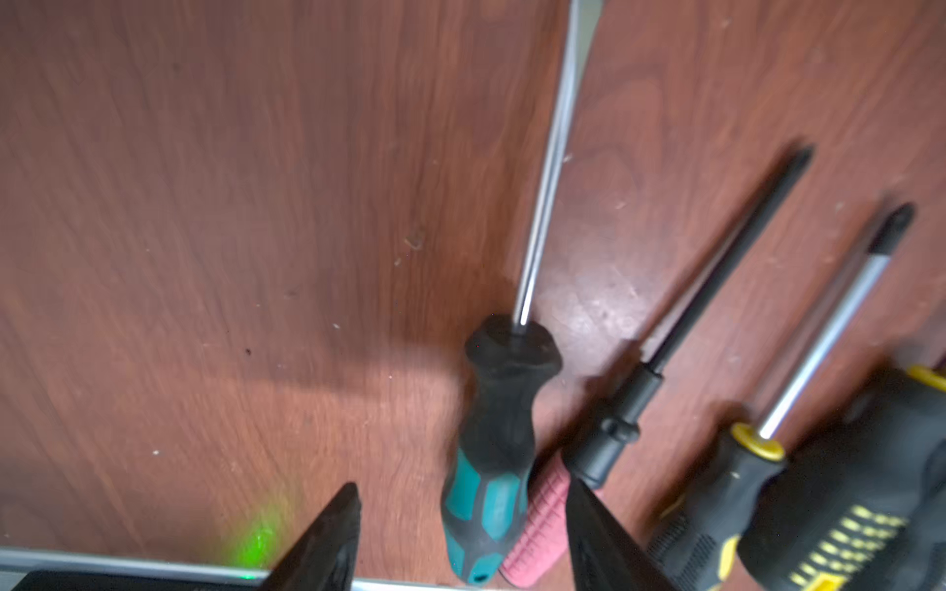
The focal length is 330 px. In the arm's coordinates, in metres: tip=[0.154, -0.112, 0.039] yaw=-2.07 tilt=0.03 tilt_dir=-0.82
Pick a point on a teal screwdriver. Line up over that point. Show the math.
Teal screwdriver: pixel (486, 491)
Spot straight below the gripper: (467, 468)
Offset right in the picture ≈ 0.006 m
Offset up in the picture ≈ -0.006 m
Picture right, in the arm's axes = (cos(yaw), sin(yaw)) = (cos(-2.07), sin(-2.07)) = (-0.479, -0.878)
Picture up, in the arm's axes = (-sin(yaw), cos(yaw)) = (0.878, -0.479)
Move = offset right × picture right + offset up × picture up = 0.006 × (-0.479, -0.878) + (-0.006) × (0.878, -0.479) = (-0.008, -0.002) m
Target = tip + move = (0.154, -0.112) + (-0.008, -0.002) = (0.146, -0.114) m
Distance to move = √((-0.008)² + (-0.002)²) = 0.008 m
Lined up already (within 0.02 m)? 0.008 < 0.02, so yes
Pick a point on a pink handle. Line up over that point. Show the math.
Pink handle: pixel (537, 533)
Spot straight below the gripper: (467, 468)
Offset right in the picture ≈ 0.026 m
Offset up in the picture ≈ -0.041 m
Picture right, in the arm's axes = (cos(yaw), sin(yaw)) = (cos(-2.07), sin(-2.07)) = (-0.479, -0.878)
Picture up, in the arm's axes = (-sin(yaw), cos(yaw)) = (0.878, -0.479)
Move = offset right × picture right + offset up × picture up = 0.026 × (-0.479, -0.878) + (-0.041) × (0.878, -0.479) = (-0.048, -0.003) m
Target = tip + move = (0.154, -0.112) + (-0.048, -0.003) = (0.106, -0.115) m
Distance to move = √((-0.048)² + (-0.003)²) = 0.048 m
Lined up already (within 0.02 m)? 0.048 ≥ 0.02, so no
